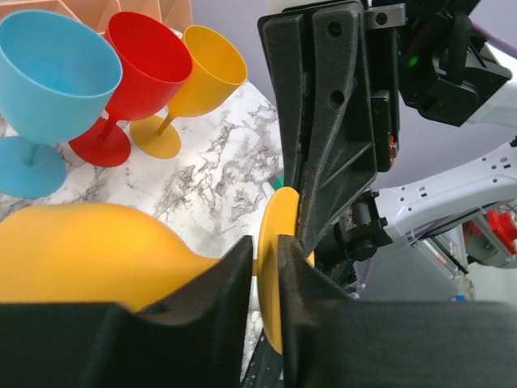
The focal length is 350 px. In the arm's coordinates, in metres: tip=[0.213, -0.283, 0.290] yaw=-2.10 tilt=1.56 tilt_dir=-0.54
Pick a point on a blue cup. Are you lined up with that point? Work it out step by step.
Blue cup: pixel (56, 61)
Going straight down, the gripper lands at: (81, 369)
Gap right in the image ≈ -0.125 m
Gap up in the image ≈ 0.204 m
Image right, in the arm's axes = (cos(yaw), sin(yaw)) = (cos(-2.10), sin(-2.10)) = (-0.505, -0.863)
Image up, in the arm's axes = (-sin(yaw), cos(yaw)) = (0.863, -0.505)
Move = gap right × image right + gap up × image up = -0.125 × (-0.505, -0.863) + 0.204 × (0.863, -0.505) = (0.239, 0.005) m
Goal = tip + move = (0.213, -0.283) + (0.239, 0.005) = (0.452, -0.278) m
Length of the move = √(0.239² + 0.005²) = 0.239 m
Lined up (within 0.02 m)? 0.239 ≥ 0.02, so no
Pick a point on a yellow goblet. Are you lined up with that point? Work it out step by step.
Yellow goblet: pixel (206, 96)
Going straight down, the gripper lands at: (81, 369)
Gap right in the image ≈ 0.010 m
Gap up in the image ≈ 0.266 m
Image right, in the arm's axes = (cos(yaw), sin(yaw)) = (cos(-2.10), sin(-2.10)) = (-0.505, -0.863)
Image up, in the arm's axes = (-sin(yaw), cos(yaw)) = (0.863, -0.505)
Move = gap right × image right + gap up × image up = 0.010 × (-0.505, -0.863) + 0.266 × (0.863, -0.505) = (0.225, -0.143) m
Goal = tip + move = (0.213, -0.283) + (0.225, -0.143) = (0.438, -0.426) m
Length of the move = √(0.225² + (-0.143)²) = 0.267 m
Lined up (within 0.02 m)? 0.267 ≥ 0.02, so no
